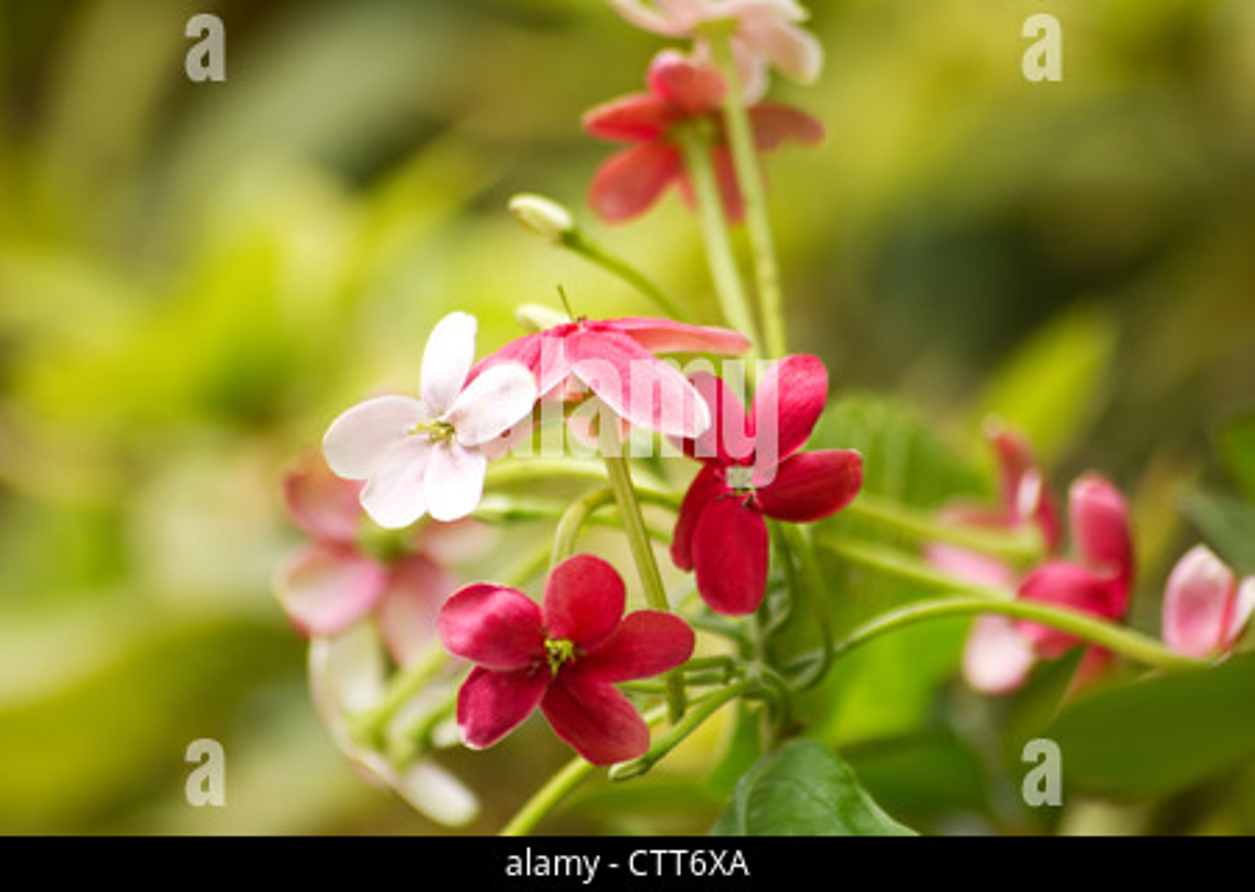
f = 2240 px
Along the viewing direction, how far away is the green stem at <751, 202>?
(A) 67 millimetres
(B) 705 millimetres
(C) 321 millimetres
(D) 147 millimetres
Answer: C
How long is the pink petal at <676, 335> physically?
Answer: 20 millimetres.
how big is the pink flower at <620, 366> lengthwise
Answer: 31 millimetres.
what is distance of the green leaf at <804, 798> to the camera
(A) 280 millimetres
(B) 190 millimetres
(C) 129 millimetres
Answer: A
Estimate how far the green stem at <751, 202> lies from the pink flower at <620, 366> in the physical scene.
(A) 65 millimetres
(B) 130 millimetres
(C) 258 millimetres
(D) 513 millimetres
Answer: A
Judging from the image, how far is the white flower at <430, 433> from the pink petal at <676, 335>?
(A) 224 millimetres
(B) 32 millimetres
(C) 62 millimetres
(D) 117 millimetres
Answer: B
